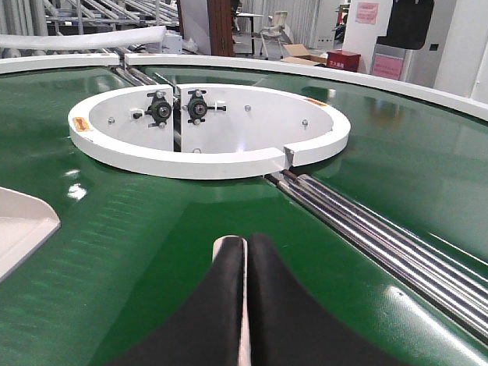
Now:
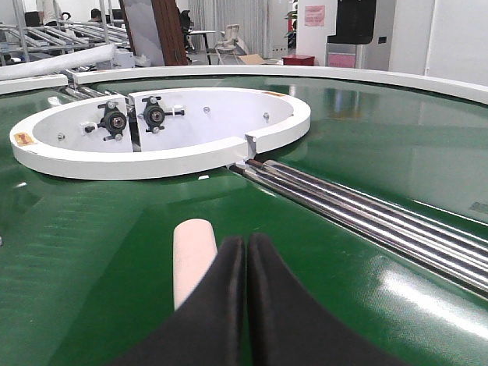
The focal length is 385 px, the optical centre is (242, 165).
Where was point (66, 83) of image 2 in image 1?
[117, 62]
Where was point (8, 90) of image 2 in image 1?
[64, 64]
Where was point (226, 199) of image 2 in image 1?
[259, 210]
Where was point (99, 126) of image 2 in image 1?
[146, 113]
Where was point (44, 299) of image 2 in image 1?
[96, 286]
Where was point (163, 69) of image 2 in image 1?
[209, 58]
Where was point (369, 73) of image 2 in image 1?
[412, 88]
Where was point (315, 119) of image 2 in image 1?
[352, 133]
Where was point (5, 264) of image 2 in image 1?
[63, 247]
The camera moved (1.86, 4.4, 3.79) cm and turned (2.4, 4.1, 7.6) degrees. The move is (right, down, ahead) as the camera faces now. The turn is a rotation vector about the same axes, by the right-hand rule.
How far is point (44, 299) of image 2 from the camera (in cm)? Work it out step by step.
In image 1: (96, 286)
Lens distortion: small
Corrected for the turn = (96, 286) rotated by (-2.4, -4.1, -7.6) degrees = (80, 329)
Shift in x = 80 - 44 = 36 px
Pixels from centre = 80 - 242 = -162 px
Depth = (focal length × move right - pixels from centre × move ahead) / shift = (385 × 1.86 - (-162) × 3.79) / 36 = (716.1 - (-613.98)) / 36 = 1330.08 / 36 = 36.9 cm
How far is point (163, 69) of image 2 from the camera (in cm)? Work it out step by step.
In image 1: (209, 58)
Lens distortion: small
Corrected for the turn = (209, 58) rotated by (-2.4, -4.1, -7.6) degrees = (169, 81)
Shift in y = 81 - 69 = 12 px
Pixels from centre = 81 - 165 = -84 px
Depth = (focal length × move down - pixels from centre × move ahead) / shift = (385 × 4.4 - (-84) × 3.79) / 12 = (1694 - (-318.36)) / 12 = 2012.36 / 12 = 167.7 cm
